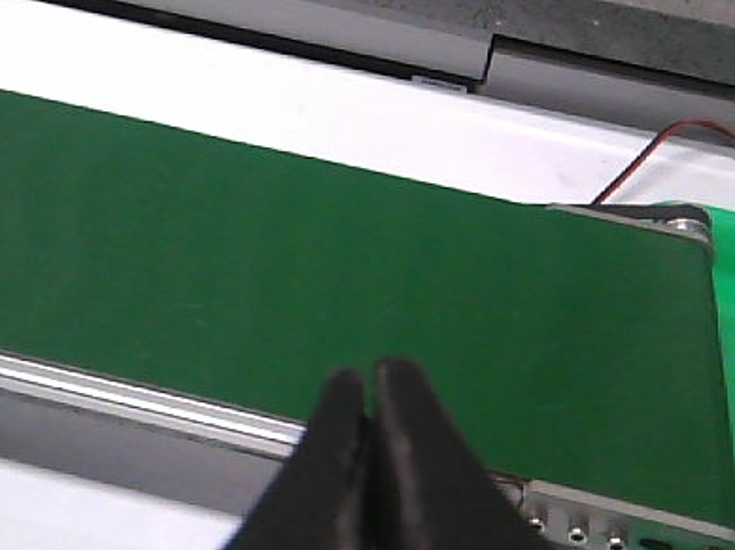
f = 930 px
> So how far away from us is the spot at pixel <278, 125> in this picture? Give it in mm.
573
> Distance, the spot at pixel <242, 443> to the spot at pixel <458, 127>? Give it in mm.
304
> How far is the spot at pixel <458, 127> from where the picture was taken? Give it in mm.
592
